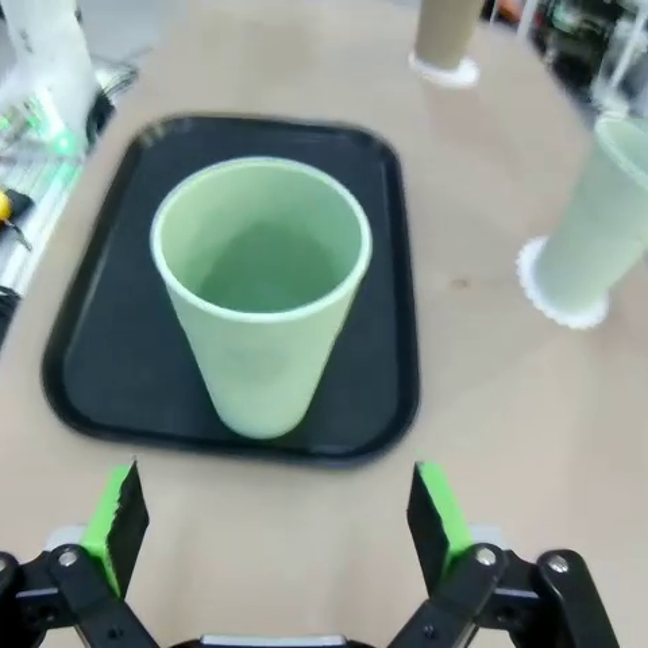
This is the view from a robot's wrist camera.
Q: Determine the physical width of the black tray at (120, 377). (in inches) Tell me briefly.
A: Somewhere near 10.1 inches.
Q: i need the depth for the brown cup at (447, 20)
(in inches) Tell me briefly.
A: Around 19.0 inches.
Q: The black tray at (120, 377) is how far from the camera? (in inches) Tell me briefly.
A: Estimated at 12.9 inches.
